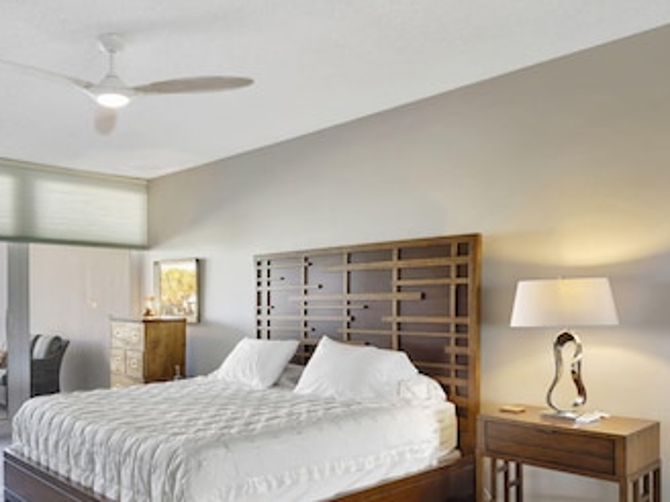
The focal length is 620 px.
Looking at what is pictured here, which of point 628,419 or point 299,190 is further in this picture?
point 299,190

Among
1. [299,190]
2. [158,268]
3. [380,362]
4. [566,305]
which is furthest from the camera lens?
[158,268]

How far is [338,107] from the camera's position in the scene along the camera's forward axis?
192 inches

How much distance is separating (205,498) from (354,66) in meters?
2.75

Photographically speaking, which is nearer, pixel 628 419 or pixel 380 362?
pixel 628 419

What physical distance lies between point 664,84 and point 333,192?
2.38 meters

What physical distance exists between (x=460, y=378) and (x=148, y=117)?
3073 millimetres

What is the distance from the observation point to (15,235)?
5.91m

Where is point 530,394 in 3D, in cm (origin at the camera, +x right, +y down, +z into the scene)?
(121, 93, 413)

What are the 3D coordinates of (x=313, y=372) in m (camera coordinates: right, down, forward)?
(-0.17, 0.90, 4.50)

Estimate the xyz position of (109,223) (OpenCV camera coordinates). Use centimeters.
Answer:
(-259, -32, 678)

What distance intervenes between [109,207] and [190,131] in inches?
81.3

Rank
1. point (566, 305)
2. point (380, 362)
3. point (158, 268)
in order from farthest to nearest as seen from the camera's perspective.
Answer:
point (158, 268) → point (380, 362) → point (566, 305)

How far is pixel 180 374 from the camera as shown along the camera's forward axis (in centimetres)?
614

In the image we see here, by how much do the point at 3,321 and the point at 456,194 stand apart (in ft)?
15.1

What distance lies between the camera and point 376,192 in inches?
198

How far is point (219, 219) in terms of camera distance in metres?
6.33

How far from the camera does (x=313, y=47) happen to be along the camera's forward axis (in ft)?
12.3

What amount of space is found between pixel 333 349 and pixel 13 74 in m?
2.89

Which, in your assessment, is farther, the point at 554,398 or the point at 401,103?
the point at 401,103

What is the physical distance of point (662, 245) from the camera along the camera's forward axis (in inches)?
147

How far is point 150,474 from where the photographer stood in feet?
9.08

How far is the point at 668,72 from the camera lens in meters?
3.79
